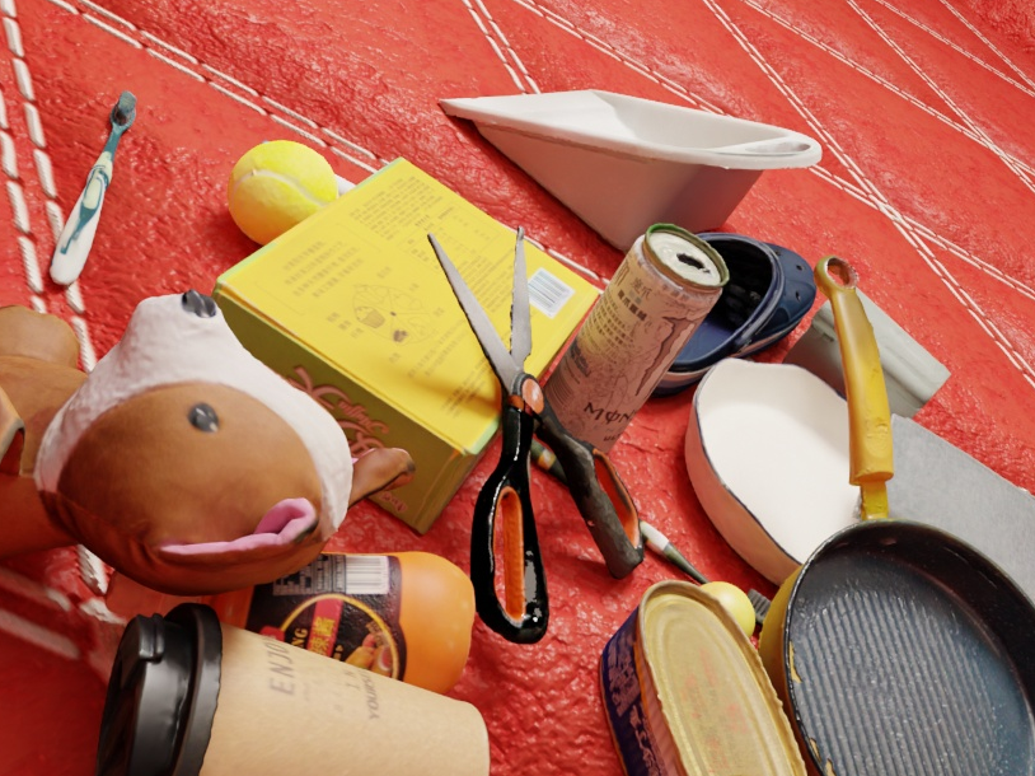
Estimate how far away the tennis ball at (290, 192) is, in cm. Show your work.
Edges: (231, 215), (323, 156)
True size across the line of sight ≈ 6.7 cm
Size in the image = √((323 − 231)² + (215 − 156)²) = 109 px
Focal length ≈ 1170 px
Depth = focal length × true size / size in the image = 1170 × 6.7 / 109 = 71.9 cm
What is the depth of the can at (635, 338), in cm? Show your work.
Edges: (700, 238), (566, 429)
True size across the line of sight ≈ 14.0 cm
Size in the image = √((700 − 566)² + (429 − 238)²) = 233 px
Depth = focal length × true size / size in the image = 1170 × 14.0 / 233 = 70.3 cm
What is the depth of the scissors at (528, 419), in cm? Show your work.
Edges: (437, 240), (486, 624)
True size across the line of sight ≈ 20.0 cm
Size in the image = √((486 − 437)² + (624 − 240)²) = 387 px
Depth = focal length × true size / size in the image = 1170 × 20.0 / 387 = 60.5 cm
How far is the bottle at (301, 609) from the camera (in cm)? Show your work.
Edges: (113, 574), (466, 660)
True size across the line of sight ≈ 15.6 cm
Size in the image = √((466 − 113)² + (660 − 574)²) = 363 px
Depth = focal length × true size / size in the image = 1170 × 15.6 / 363 = 50.3 cm
